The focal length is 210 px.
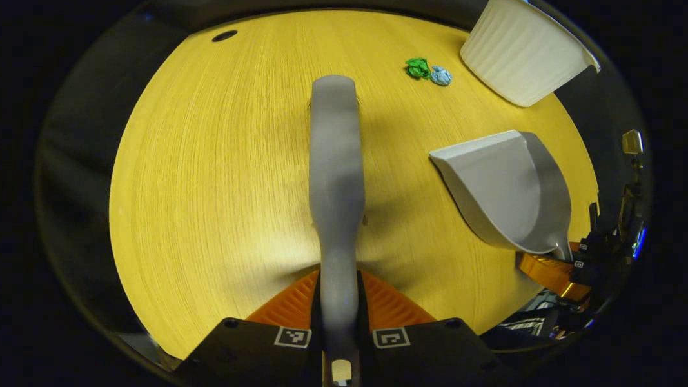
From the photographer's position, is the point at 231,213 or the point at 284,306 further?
the point at 231,213

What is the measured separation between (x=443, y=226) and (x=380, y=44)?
0.954 feet

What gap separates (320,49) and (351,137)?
19.2cm

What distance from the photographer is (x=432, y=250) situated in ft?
0.526

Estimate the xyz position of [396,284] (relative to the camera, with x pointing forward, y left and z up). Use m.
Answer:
(0.150, -0.043, -0.085)

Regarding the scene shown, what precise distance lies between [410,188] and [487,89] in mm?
272

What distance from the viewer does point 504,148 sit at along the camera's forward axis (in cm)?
20.1

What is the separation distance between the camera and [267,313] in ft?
0.271

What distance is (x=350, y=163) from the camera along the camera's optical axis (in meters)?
0.124

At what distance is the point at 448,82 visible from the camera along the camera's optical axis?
0.212 m

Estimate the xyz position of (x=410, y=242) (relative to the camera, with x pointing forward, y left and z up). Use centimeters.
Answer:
(16.0, -5.5, -4.6)

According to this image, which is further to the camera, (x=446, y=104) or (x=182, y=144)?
(x=446, y=104)

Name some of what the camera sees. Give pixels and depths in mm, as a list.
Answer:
- small grey broom [334, 166]: 121 mm
- yellow desktop [220, 180]: 151 mm

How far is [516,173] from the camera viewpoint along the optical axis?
192 millimetres

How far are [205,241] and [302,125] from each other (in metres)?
0.141

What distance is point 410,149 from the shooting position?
0.183 metres

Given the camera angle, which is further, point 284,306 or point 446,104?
point 446,104

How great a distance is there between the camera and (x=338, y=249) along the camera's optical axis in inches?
4.19
